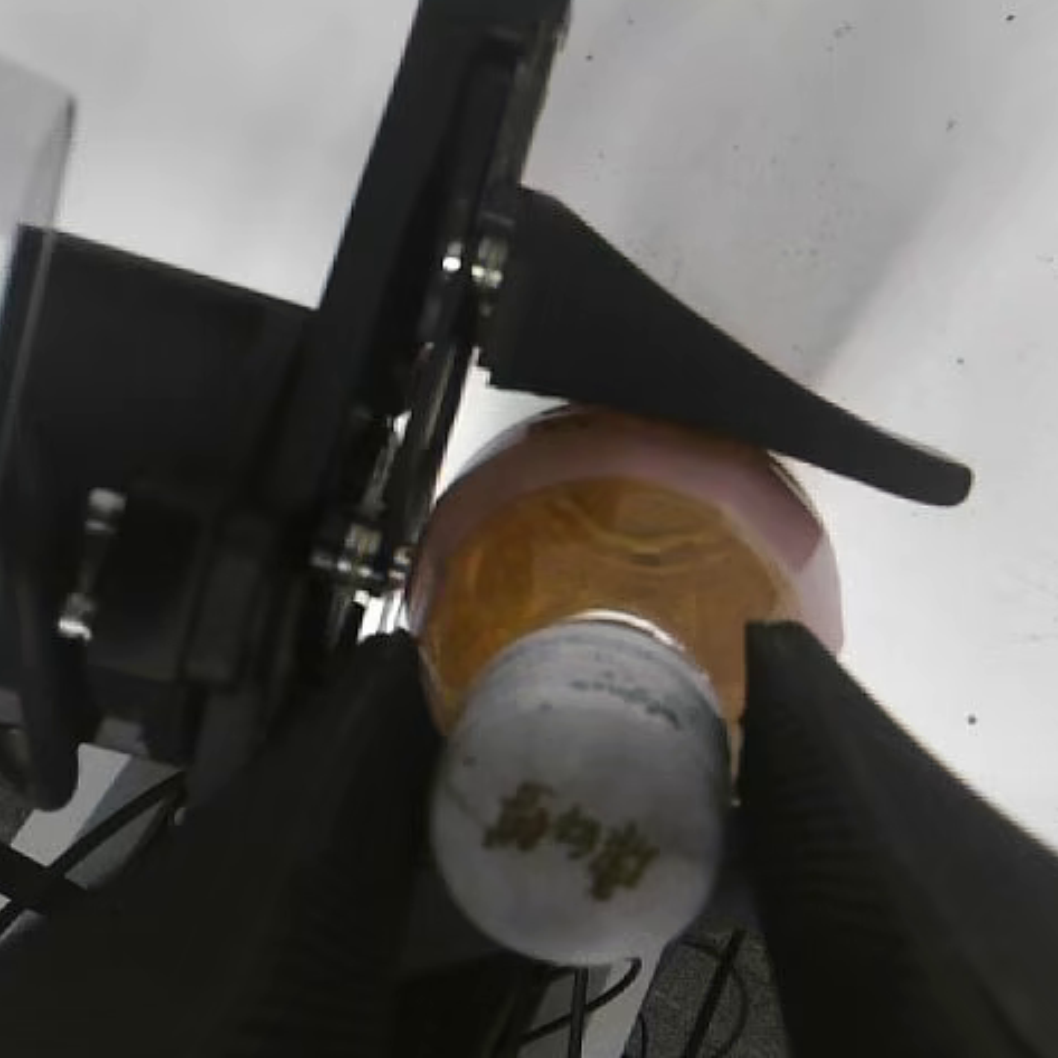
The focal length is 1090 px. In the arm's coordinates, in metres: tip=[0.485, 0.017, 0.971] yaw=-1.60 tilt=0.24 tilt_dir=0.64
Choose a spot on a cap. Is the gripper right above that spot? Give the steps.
Cap: pixel (582, 819)
Where the gripper would land: (583, 711)
Offset right in the image ~ 0.002 m
Offset up in the image ~ -0.002 m
Image right, in the arm's axes = (cos(yaw), sin(yaw)) = (cos(-1.60), sin(-1.60)) = (-0.029, -1.000)
Image up, in the arm's axes = (-sin(yaw), cos(yaw)) = (1.000, -0.029)
Move = offset right * image right + offset up * image up = 0.002 * (-0.029, -1.000) + (-0.002) * (1.000, -0.029) = (-0.002, -0.002) m
New position = tip + move = (0.485, 0.017) + (-0.002, -0.002) = (0.483, 0.015) m
Distance to move = sqrt((-0.002)**2 + (-0.002)**2) = 0.003 m
Lined up (within 0.02 m)? 0.003 < 0.02, so yes
